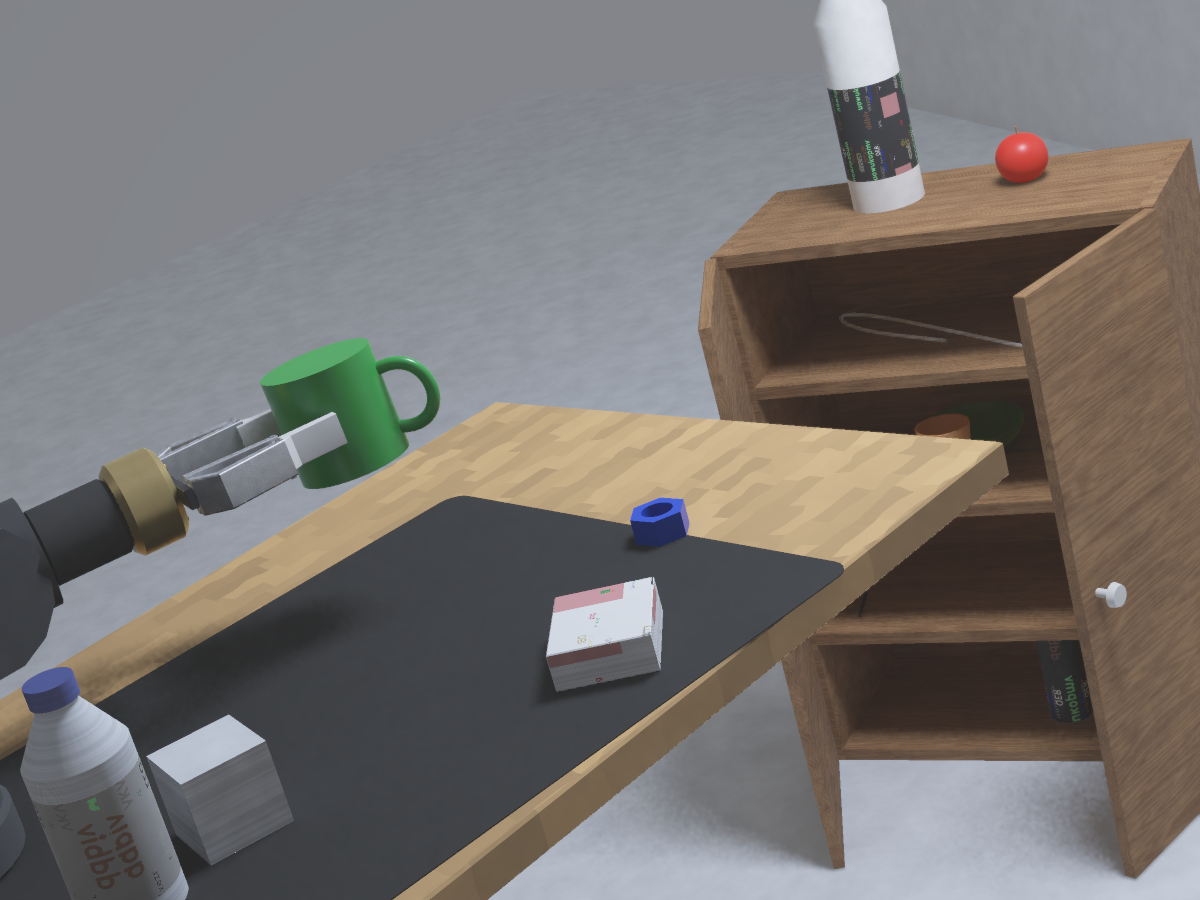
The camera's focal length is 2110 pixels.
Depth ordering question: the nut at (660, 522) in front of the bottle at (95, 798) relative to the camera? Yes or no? No.
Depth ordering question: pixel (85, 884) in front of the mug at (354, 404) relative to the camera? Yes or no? Yes.
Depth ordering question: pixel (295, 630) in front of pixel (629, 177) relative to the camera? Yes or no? Yes.
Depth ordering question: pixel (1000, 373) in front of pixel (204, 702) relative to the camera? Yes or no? No.
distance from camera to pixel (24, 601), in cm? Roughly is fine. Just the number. 143
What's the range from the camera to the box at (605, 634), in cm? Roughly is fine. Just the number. 137
